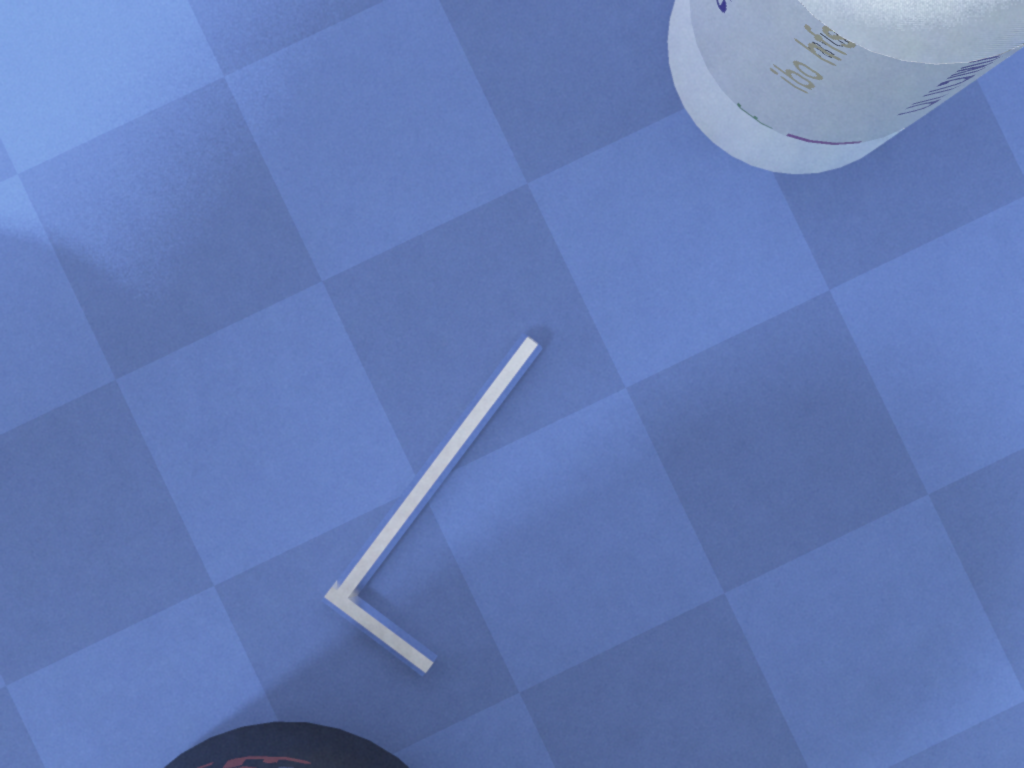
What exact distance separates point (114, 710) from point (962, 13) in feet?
0.791

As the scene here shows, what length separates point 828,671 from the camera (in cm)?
36.6

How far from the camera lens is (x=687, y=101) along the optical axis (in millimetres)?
362

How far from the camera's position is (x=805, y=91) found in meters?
0.291

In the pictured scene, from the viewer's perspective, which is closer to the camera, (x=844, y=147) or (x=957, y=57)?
(x=957, y=57)

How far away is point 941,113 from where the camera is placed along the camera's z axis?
37.0 centimetres

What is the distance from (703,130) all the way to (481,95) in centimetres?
5.1

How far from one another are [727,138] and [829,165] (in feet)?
0.078

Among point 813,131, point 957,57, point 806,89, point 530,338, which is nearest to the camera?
point 957,57

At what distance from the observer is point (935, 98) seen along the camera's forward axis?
0.288 metres

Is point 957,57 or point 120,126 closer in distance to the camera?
point 957,57

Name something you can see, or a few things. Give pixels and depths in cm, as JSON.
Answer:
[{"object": "hex key", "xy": [413, 506], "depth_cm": 36.1}]

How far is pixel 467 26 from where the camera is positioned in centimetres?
36.8

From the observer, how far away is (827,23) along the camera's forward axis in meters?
0.253

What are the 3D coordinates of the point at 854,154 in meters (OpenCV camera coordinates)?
(0.074, -0.050, 0.349)

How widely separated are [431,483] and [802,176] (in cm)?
11.0

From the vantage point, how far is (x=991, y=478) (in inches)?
14.49

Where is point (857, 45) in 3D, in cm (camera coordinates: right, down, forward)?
(5.5, -5.4, 25.4)
